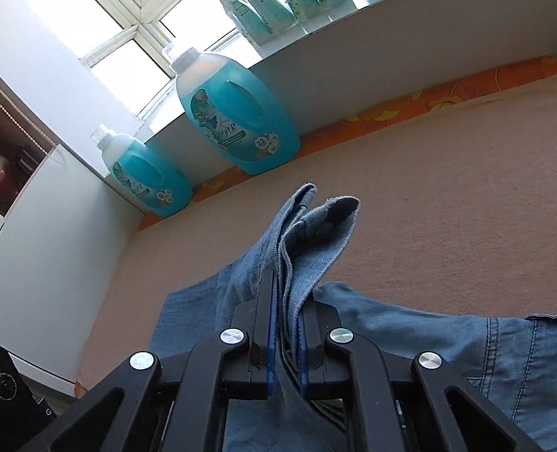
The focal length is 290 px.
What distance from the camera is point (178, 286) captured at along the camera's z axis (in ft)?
1.72

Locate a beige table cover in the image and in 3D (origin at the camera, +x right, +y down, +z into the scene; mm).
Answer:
(466, 191), at (229, -38, 298)

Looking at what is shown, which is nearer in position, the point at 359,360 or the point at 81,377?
the point at 359,360

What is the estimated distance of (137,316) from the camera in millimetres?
549

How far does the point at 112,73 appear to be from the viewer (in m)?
0.94

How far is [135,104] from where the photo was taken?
40.59 inches

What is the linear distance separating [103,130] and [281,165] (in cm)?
47.6

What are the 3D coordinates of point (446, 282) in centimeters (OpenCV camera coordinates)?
(17.1, 6.0, 25.9)

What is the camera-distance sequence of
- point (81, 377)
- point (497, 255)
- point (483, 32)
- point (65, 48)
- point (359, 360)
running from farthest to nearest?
1. point (65, 48)
2. point (81, 377)
3. point (483, 32)
4. point (497, 255)
5. point (359, 360)

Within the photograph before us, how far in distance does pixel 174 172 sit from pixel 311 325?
718mm

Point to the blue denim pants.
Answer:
(513, 360)

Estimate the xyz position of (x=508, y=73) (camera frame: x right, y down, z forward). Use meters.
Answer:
(0.414, -0.264, 0.341)

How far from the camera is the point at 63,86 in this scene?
66.8 centimetres

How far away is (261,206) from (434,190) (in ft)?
0.98

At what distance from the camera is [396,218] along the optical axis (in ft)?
1.12

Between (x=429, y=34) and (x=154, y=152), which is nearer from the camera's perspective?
(x=429, y=34)

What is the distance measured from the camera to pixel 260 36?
1.886 ft

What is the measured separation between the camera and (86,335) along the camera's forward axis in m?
0.66

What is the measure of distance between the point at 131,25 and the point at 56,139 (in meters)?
0.73
